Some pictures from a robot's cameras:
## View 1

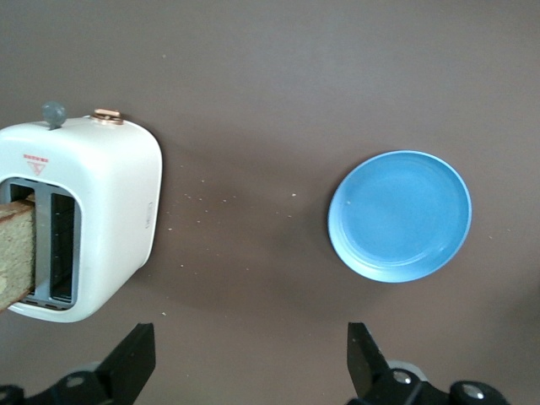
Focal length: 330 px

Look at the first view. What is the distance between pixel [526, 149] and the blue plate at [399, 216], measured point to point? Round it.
They're about 19 centimetres apart.
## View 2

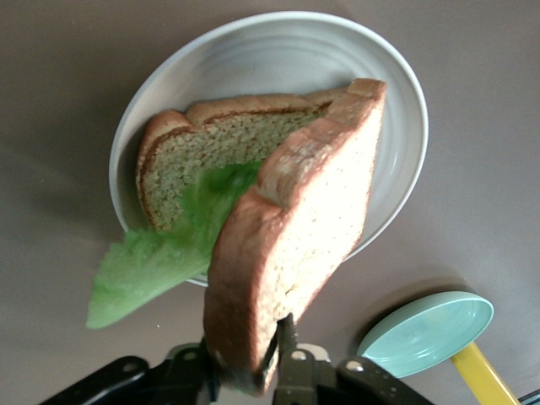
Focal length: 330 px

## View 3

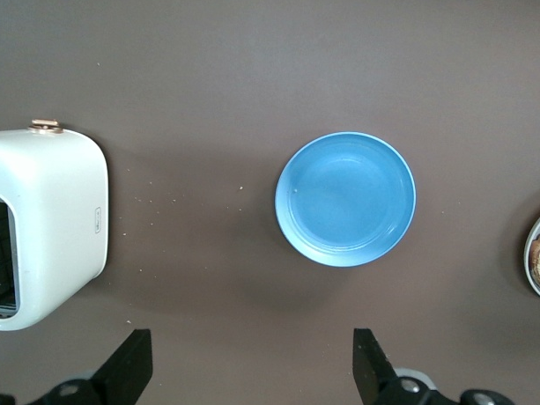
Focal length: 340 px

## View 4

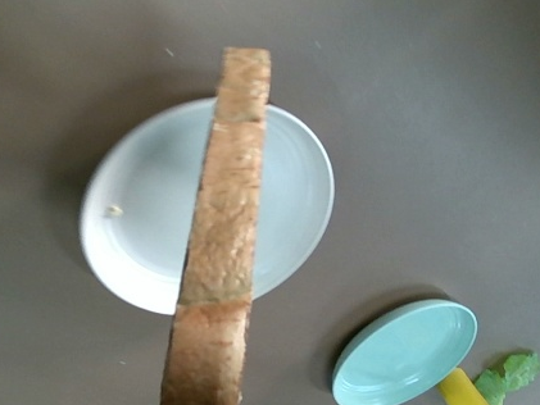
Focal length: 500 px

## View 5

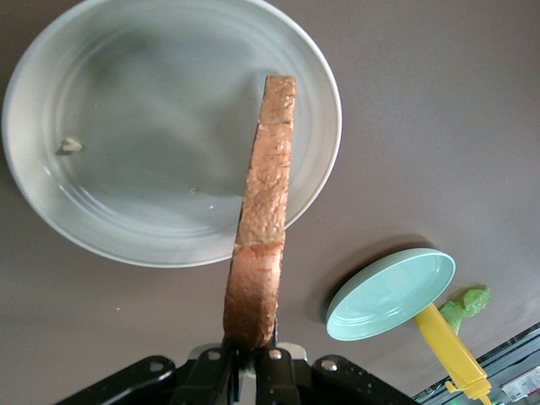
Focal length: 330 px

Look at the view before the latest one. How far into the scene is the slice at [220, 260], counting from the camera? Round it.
12 centimetres from the camera.
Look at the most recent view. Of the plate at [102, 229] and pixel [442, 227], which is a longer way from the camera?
That would be pixel [442, 227].
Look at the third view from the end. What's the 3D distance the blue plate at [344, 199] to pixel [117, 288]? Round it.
Roughly 40 centimetres in a straight line.
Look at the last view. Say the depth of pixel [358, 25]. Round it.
The depth is 21 centimetres.
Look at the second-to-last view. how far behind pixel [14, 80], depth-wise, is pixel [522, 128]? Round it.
19 centimetres farther.
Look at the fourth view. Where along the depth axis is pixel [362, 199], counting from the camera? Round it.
Roughly 46 centimetres.
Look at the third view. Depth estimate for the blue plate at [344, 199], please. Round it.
The camera is 50 centimetres from the blue plate at [344, 199].
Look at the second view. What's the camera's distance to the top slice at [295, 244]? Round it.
Estimated at 11 centimetres.
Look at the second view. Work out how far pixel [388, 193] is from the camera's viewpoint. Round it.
Somewhere near 25 centimetres.
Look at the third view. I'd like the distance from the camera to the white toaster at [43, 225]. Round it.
I'd estimate 37 centimetres.
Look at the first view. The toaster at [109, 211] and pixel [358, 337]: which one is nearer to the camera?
It's pixel [358, 337].
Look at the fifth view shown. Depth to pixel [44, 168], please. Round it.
It's roughly 18 centimetres from the lens.
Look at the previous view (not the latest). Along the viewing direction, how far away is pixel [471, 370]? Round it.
Approximately 76 centimetres.
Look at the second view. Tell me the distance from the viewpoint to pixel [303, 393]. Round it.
About 9 centimetres from the camera.
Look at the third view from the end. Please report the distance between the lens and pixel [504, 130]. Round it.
It's roughly 47 centimetres from the lens.
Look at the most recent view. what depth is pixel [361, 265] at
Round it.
Depth: 42 centimetres.
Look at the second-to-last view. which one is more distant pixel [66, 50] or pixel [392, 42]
The more distant is pixel [392, 42].
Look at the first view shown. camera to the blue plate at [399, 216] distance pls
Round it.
48 centimetres, roughly.
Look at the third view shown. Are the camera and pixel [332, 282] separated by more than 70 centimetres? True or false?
false
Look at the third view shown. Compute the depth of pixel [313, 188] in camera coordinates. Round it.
50 centimetres.
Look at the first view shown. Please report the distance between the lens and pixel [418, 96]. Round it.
It's 43 centimetres away.
